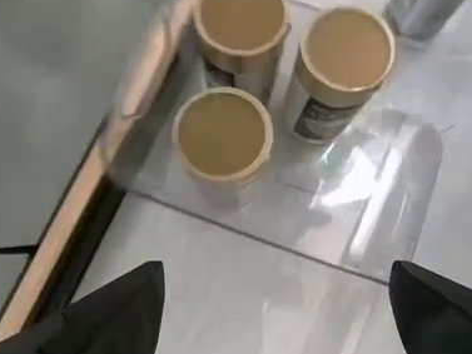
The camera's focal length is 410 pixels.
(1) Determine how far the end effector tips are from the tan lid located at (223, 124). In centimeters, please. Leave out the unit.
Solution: 14.1
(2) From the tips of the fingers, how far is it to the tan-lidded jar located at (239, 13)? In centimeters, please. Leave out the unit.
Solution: 19.6
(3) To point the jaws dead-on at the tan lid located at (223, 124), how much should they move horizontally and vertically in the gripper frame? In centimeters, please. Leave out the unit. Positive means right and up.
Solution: [-2.2, 2.3]
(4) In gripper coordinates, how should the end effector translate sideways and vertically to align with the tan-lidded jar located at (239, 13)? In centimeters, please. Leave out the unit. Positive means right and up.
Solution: [-1.3, 8.5]
